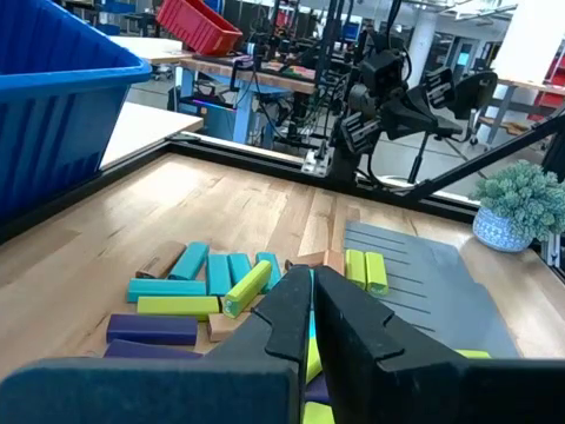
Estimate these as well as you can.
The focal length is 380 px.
Could you check which is nearer to the camera, the point at x=301, y=250 or the point at x=1, y=285?
the point at x=1, y=285
Distance of the point at x=248, y=138 relative to the point at x=517, y=392? Give it in centimetres.
~254.2 cm
Is the point at x=245, y=75 less than 450 cm out from the lens?
yes
